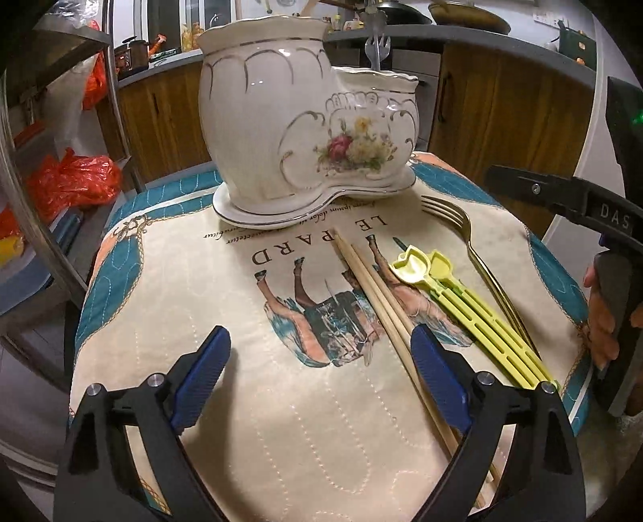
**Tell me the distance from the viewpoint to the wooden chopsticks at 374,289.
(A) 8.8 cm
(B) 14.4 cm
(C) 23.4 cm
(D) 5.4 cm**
(B) 14.4 cm

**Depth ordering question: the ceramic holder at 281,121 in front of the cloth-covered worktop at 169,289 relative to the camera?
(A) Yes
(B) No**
(A) Yes

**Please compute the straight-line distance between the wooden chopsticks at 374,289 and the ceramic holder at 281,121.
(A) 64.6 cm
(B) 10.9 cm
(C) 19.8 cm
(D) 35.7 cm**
(B) 10.9 cm

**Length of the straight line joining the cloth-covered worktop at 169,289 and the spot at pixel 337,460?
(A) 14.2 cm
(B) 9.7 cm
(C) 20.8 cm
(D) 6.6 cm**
(A) 14.2 cm

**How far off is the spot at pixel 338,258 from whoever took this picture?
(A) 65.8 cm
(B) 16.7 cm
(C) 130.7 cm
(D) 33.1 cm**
(B) 16.7 cm

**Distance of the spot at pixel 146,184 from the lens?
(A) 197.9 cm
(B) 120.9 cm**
(B) 120.9 cm

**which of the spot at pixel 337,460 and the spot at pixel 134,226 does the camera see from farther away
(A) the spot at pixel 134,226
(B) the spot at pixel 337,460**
(A) the spot at pixel 134,226

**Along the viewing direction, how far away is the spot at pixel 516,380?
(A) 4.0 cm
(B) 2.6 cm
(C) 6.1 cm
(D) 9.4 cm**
(D) 9.4 cm

